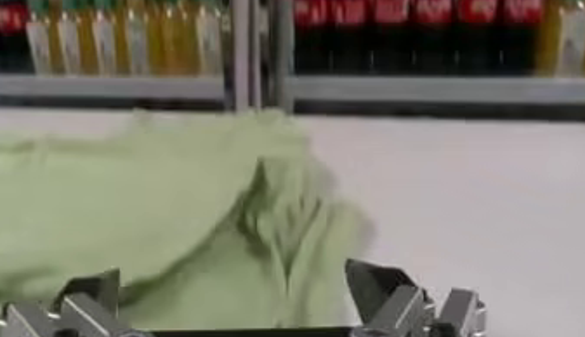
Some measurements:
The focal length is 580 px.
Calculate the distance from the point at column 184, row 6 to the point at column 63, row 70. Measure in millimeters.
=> 293 mm
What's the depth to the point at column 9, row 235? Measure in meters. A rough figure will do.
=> 0.36 m
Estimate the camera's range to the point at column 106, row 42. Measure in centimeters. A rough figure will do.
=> 110 cm
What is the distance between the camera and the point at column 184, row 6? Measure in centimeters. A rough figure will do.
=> 108 cm
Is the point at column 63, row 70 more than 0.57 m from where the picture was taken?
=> yes
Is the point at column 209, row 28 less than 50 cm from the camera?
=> no
